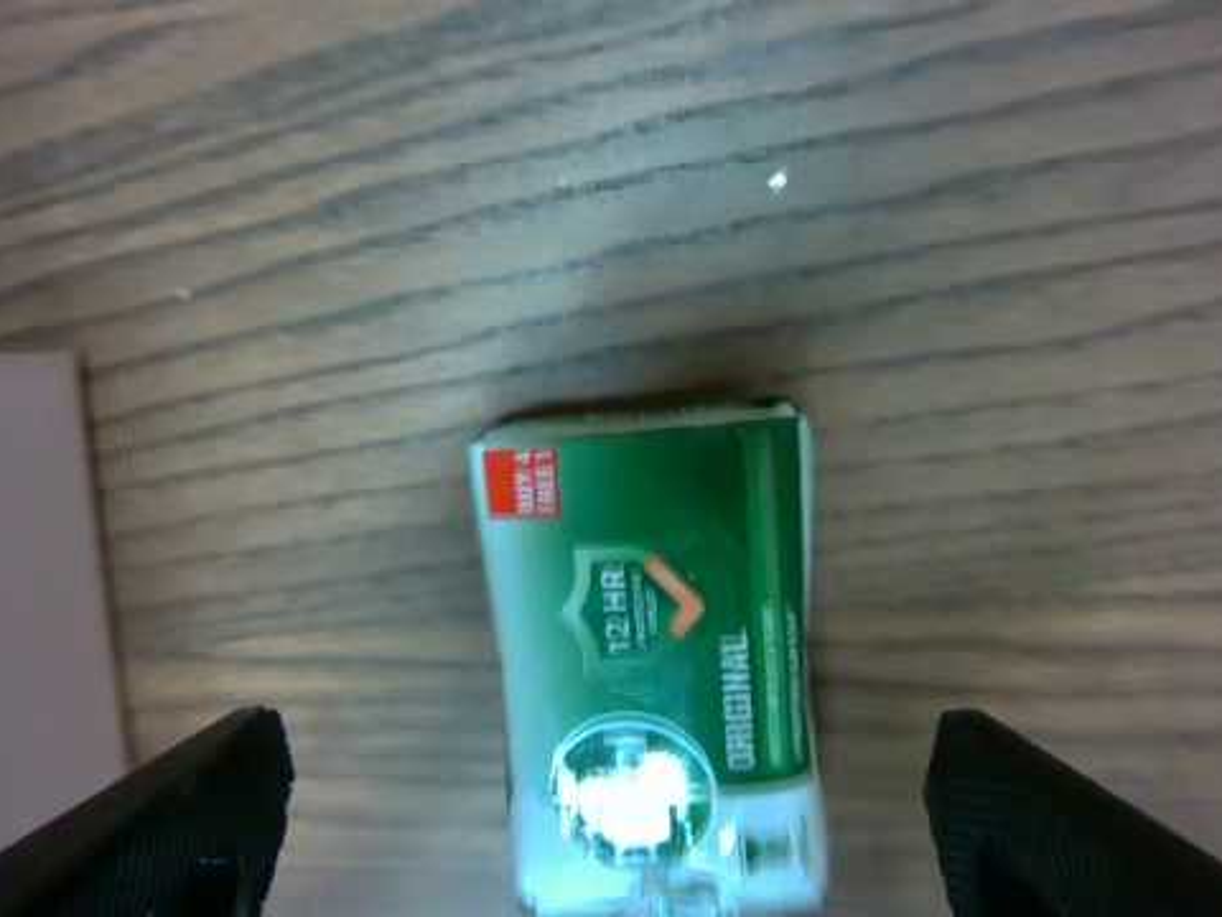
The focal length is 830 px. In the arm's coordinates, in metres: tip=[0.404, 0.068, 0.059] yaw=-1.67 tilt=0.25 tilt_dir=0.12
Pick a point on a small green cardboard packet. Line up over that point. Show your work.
Small green cardboard packet: pixel (645, 508)
Spot straight below the gripper: (609, 628)
Gap right in the picture ~ 0.005 m
Gap up in the picture ~ 0.020 m
Picture right, in the arm's axes = (cos(yaw), sin(yaw)) = (cos(-1.67), sin(-1.67)) = (-0.099, -0.995)
Picture up, in the arm's axes = (-sin(yaw), cos(yaw)) = (0.995, -0.099)
Move = gap right * picture right + gap up * picture up = 0.005 * (-0.099, -0.995) + 0.020 * (0.995, -0.099) = (0.019, -0.007) m
Target = tip + move = (0.404, 0.068) + (0.019, -0.007) = (0.423, 0.061) m
Length of the move = sqrt(0.019**2 + (-0.007)**2) = 0.02025 m
Lined up already (within 0.02 m)? 0.02025 >= 0.02, so no
